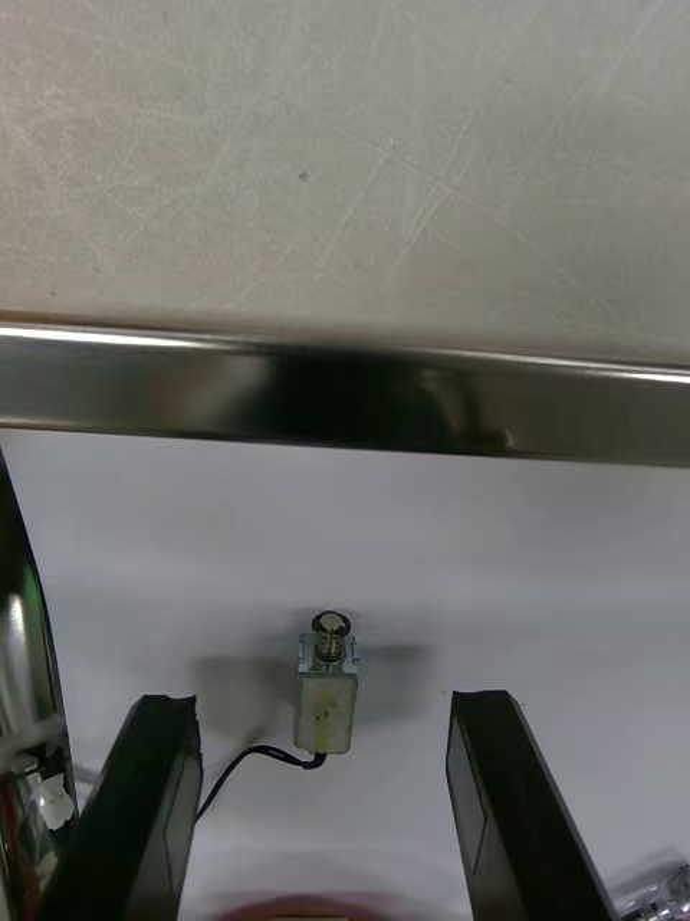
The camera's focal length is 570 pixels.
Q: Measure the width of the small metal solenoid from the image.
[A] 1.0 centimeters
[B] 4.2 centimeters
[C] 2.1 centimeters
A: A
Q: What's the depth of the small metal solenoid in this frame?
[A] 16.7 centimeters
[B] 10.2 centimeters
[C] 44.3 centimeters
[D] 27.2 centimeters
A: B
